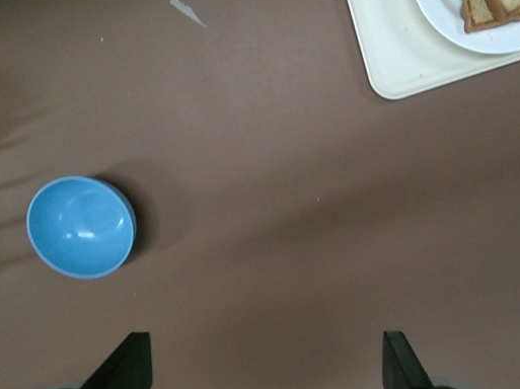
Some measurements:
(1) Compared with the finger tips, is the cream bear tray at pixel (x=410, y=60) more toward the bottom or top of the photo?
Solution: top
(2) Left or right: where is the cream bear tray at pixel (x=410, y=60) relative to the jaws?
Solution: right
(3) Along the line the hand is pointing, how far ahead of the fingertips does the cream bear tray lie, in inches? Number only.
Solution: 14
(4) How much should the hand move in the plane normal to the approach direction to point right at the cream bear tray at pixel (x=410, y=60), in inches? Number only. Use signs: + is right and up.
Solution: 6, 8
